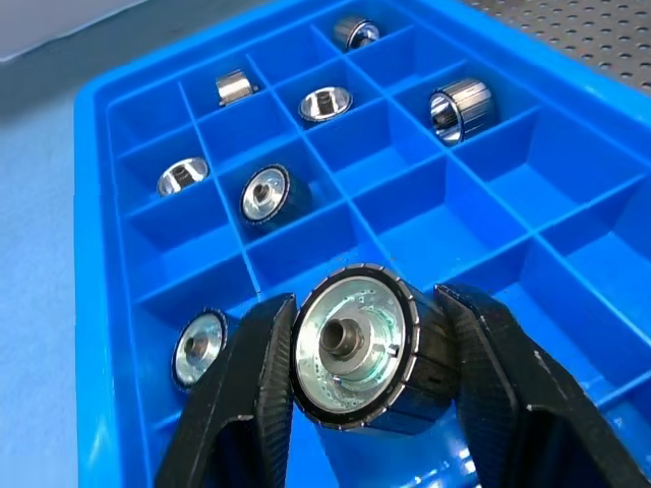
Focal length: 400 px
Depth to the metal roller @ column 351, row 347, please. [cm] 9.0 cm
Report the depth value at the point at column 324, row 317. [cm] 10.2 cm
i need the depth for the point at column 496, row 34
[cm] 20.4 cm
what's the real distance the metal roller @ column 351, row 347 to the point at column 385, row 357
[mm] 8 mm
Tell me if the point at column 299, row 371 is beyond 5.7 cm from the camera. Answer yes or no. yes
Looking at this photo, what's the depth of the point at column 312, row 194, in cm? 21.9 cm
